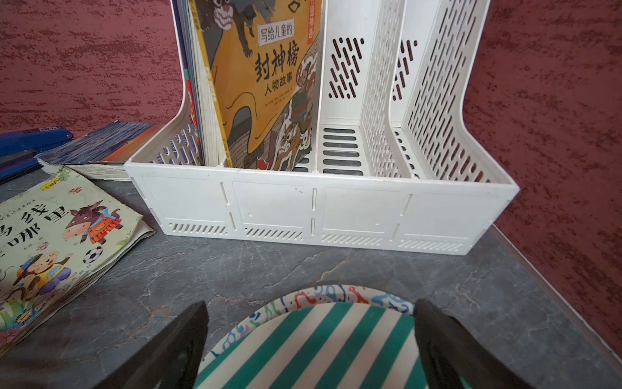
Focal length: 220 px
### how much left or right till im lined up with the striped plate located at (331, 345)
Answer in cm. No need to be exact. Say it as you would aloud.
Right one centimetre

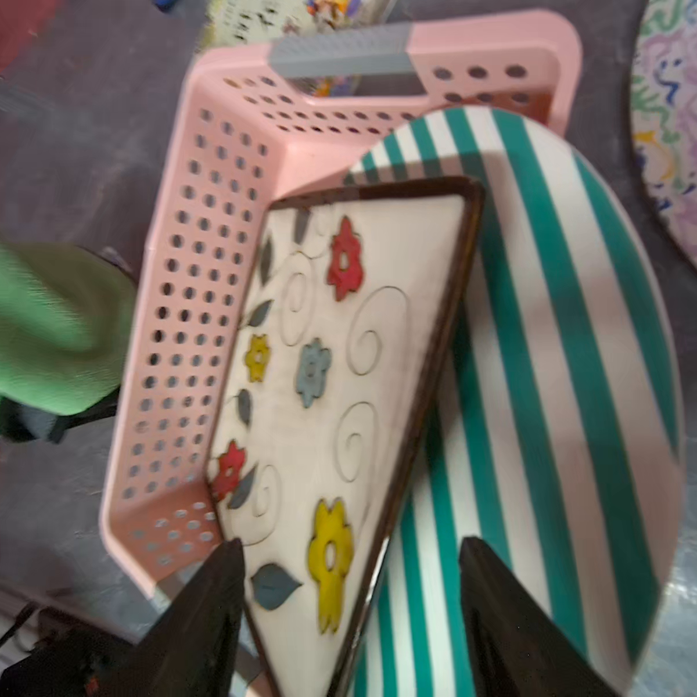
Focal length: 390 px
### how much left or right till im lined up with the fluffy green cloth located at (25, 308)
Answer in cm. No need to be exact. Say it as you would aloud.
Left twenty-one centimetres

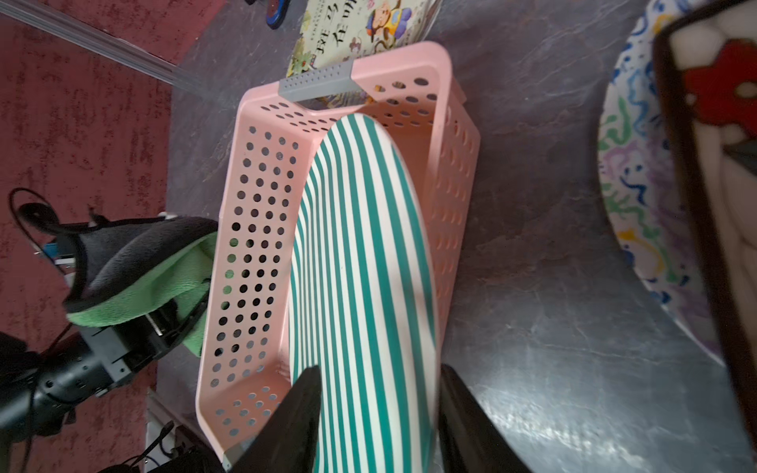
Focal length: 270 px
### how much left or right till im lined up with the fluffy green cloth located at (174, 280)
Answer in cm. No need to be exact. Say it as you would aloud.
Left nineteen centimetres

